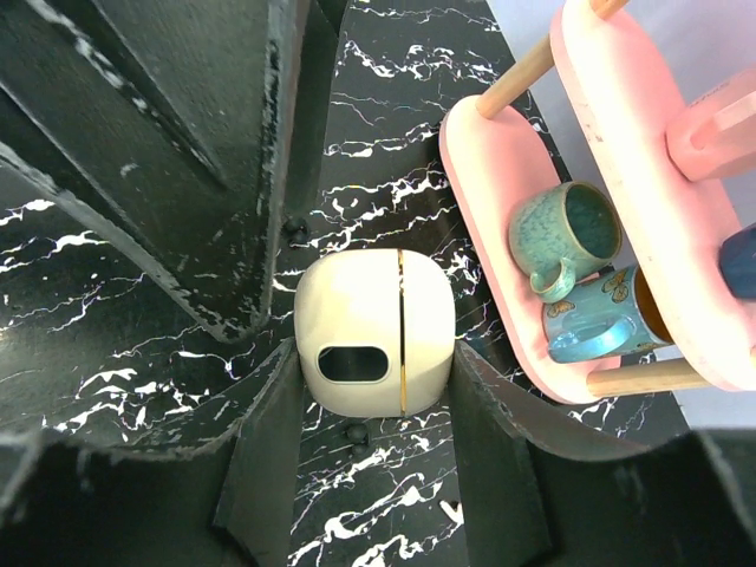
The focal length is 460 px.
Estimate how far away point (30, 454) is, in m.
0.035
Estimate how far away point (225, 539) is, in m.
0.068
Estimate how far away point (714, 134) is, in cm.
36.6
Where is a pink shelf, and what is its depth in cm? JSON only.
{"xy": [614, 165], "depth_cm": 37.8}
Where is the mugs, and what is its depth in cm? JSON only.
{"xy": [567, 236], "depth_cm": 45.4}
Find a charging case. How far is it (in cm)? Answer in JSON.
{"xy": [376, 307], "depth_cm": 11.8}
